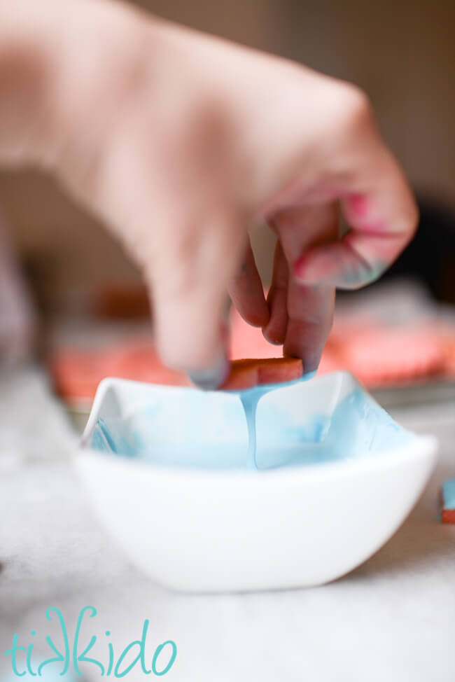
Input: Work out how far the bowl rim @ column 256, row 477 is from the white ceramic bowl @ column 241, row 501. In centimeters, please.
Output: 0.8 centimeters.
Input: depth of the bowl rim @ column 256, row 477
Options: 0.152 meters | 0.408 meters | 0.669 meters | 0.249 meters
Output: 0.249 meters
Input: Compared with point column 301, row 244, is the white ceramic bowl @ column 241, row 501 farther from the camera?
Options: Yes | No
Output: No
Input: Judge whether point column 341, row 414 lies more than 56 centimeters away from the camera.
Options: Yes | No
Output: No
